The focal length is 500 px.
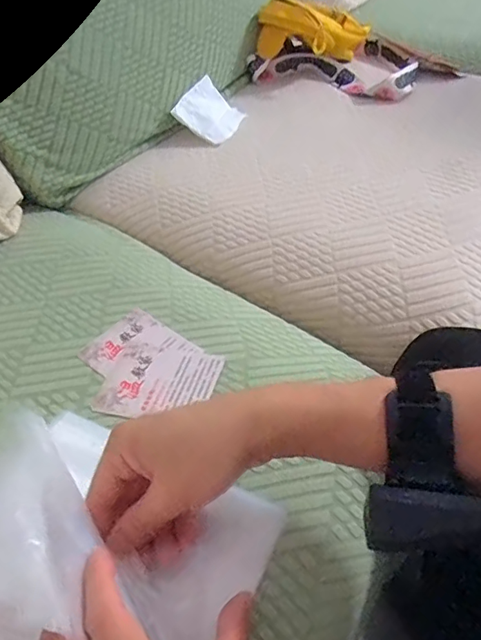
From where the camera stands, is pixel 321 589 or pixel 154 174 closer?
pixel 321 589

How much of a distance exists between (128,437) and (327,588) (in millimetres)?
173

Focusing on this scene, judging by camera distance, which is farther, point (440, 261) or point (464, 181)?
point (464, 181)

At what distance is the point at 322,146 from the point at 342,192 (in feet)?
0.36

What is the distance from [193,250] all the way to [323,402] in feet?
1.13

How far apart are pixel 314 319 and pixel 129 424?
26.6 cm

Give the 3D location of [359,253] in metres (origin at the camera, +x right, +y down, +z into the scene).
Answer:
(0.125, -0.070, 0.532)

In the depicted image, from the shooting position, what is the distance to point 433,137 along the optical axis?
0.66 metres

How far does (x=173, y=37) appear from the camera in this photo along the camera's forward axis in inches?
27.09

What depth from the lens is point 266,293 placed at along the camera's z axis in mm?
551

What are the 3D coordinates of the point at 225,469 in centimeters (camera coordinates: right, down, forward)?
(-0.9, 8.9, 30.2)

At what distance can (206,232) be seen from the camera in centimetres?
59.5

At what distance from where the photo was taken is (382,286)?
0.51m

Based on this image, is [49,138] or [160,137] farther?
[160,137]

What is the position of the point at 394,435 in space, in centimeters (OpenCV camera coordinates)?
(8.6, 6.4, 28.1)

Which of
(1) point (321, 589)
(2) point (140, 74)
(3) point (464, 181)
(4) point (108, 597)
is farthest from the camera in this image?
(2) point (140, 74)

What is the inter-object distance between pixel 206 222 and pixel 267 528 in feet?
1.20

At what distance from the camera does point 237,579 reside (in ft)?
1.10

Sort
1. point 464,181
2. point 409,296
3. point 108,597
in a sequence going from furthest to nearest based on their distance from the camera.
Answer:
1. point 464,181
2. point 409,296
3. point 108,597

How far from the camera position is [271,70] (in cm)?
84.0

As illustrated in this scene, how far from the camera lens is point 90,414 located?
0.43 m

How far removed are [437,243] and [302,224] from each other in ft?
0.48

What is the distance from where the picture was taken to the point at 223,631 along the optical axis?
29.2cm
